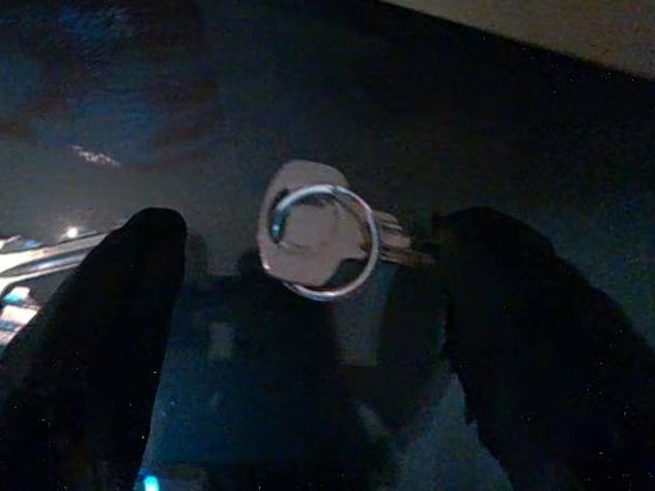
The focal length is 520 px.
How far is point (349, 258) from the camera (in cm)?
12.4
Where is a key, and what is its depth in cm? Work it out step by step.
Location: (317, 224)
Endpoints: (294, 290), (366, 203)
Apparent size = √((366 - 294)² + (290 - 203)²) = 113 px
Real size ≈ 2.7 cm
Depth = focal length · real size / apparent size = 520 · 2.7 / 113 = 12.4 cm
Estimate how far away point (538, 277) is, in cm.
7.5
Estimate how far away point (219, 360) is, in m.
0.121
